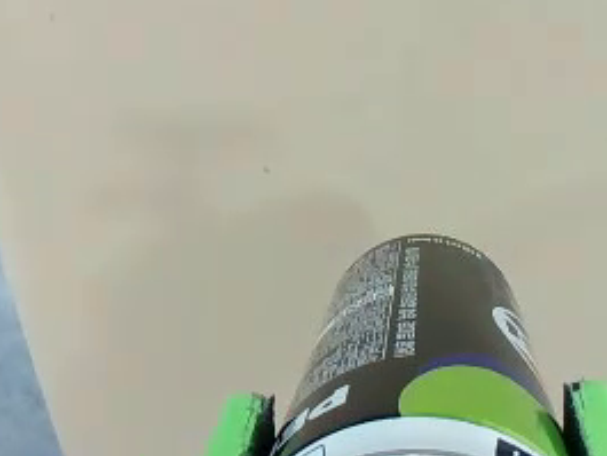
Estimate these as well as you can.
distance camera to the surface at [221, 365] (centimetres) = 47.5
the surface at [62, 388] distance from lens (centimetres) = 49.1
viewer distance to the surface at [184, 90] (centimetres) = 45.9
